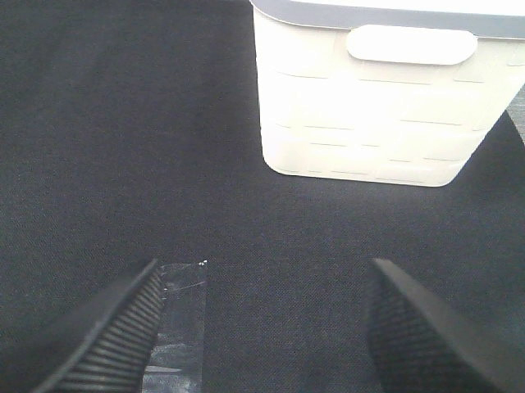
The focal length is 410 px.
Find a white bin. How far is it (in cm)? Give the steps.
Position in the image: (369, 107)
Edge pixels: (258, 93), (517, 93)
Size in pixels = 517 - 258 = 259 px
Actual size ≈ 20.1 cm
Distance = focal length * actual size / size in pixels = 410 * 20.1 / 259 = 31.8 cm
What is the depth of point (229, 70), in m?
0.57
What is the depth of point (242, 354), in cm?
33.7
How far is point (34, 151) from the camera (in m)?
0.46
